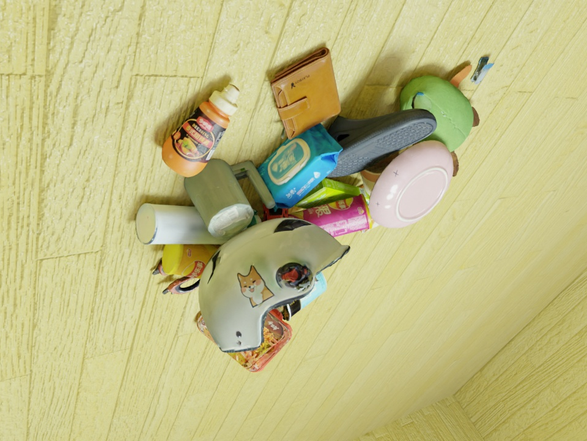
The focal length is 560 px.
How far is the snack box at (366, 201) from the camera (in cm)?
124.9
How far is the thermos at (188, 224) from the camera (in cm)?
97.4
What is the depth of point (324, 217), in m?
1.058
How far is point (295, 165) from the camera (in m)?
0.925
